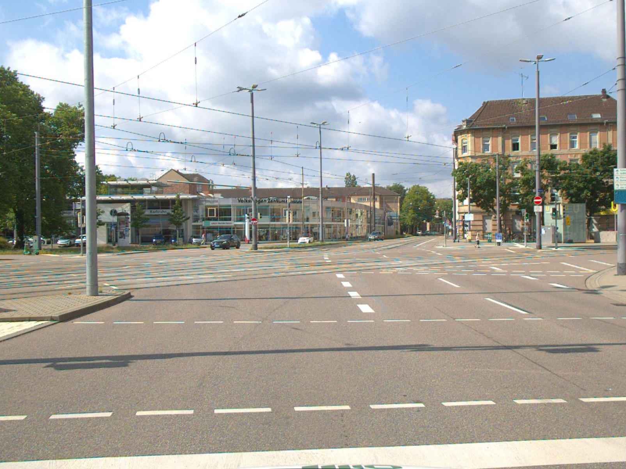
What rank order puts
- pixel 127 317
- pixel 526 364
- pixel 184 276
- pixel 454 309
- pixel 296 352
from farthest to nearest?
pixel 184 276 → pixel 454 309 → pixel 127 317 → pixel 296 352 → pixel 526 364

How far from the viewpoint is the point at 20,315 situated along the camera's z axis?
36.5ft

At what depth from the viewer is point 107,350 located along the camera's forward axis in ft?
27.8

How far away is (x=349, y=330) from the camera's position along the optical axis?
10.5 metres

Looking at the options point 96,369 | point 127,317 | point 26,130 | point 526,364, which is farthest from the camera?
point 26,130

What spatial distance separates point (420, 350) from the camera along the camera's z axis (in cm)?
867

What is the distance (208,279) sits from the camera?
832 inches

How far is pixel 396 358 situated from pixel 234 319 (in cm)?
455

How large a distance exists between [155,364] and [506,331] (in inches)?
232

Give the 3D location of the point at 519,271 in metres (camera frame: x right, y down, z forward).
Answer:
(8.30, 1.41, 25.30)

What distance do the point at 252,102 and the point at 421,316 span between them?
45.9 m

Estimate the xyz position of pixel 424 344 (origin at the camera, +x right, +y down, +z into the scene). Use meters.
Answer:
(1.62, 1.53, 9.23)

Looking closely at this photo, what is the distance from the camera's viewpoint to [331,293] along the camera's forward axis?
672 inches

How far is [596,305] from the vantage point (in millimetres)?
14810

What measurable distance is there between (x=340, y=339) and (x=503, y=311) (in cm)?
520

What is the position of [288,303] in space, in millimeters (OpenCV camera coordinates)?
(-565, 1528, 14694)

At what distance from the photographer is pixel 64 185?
243ft

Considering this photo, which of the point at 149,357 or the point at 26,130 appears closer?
the point at 149,357

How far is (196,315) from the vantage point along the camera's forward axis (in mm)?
12305

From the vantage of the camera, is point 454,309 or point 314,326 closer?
point 314,326

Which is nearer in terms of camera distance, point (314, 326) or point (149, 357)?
point (149, 357)

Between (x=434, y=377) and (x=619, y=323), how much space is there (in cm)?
622

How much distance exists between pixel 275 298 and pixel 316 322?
4363 mm
